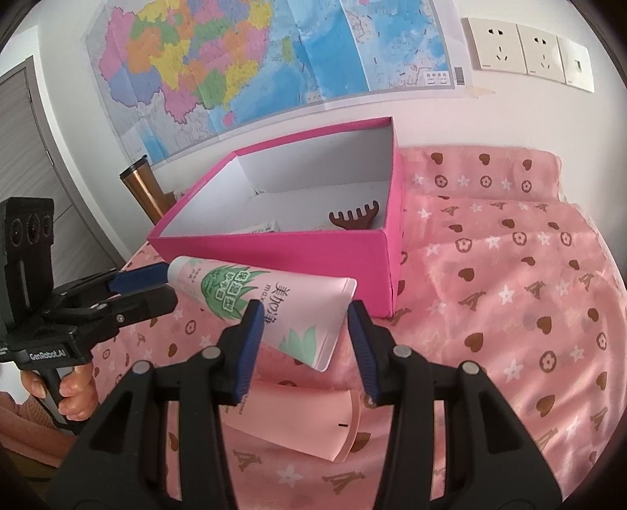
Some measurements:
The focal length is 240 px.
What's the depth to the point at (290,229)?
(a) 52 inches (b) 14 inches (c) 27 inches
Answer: (b)
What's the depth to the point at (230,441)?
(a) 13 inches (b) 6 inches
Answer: (b)
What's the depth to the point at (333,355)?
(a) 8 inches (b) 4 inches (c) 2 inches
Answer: (a)
